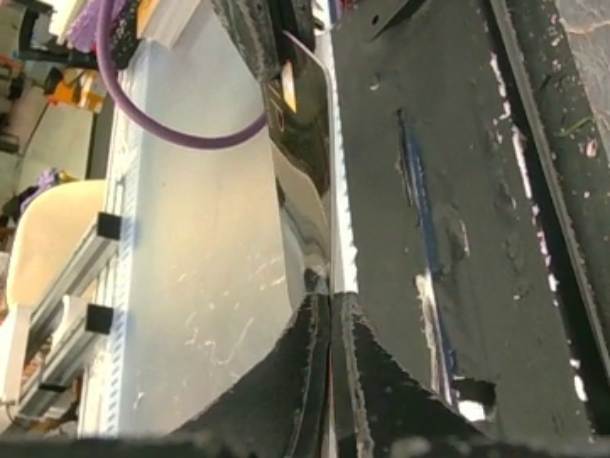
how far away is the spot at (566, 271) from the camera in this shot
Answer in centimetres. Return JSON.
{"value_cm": 27.2}
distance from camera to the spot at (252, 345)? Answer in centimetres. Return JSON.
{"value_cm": 46.0}
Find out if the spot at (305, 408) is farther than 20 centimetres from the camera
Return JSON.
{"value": false}
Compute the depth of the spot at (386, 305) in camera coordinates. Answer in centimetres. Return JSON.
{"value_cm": 35.2}
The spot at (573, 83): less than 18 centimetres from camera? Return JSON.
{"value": false}
